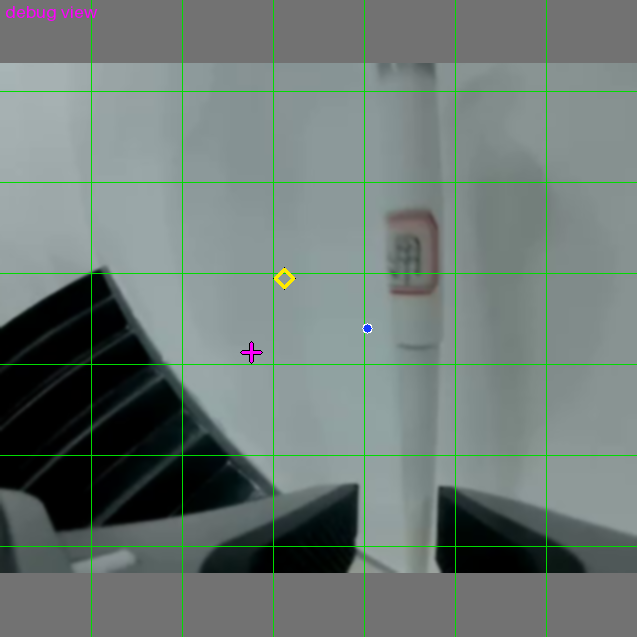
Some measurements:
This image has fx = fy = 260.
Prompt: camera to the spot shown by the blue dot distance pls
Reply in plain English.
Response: About 18.0 cm.

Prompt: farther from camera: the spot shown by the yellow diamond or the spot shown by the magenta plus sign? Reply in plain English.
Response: Probably the spot shown by the magenta plus sign.

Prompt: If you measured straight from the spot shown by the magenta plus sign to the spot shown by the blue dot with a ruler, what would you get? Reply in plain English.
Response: approx 18.5 cm

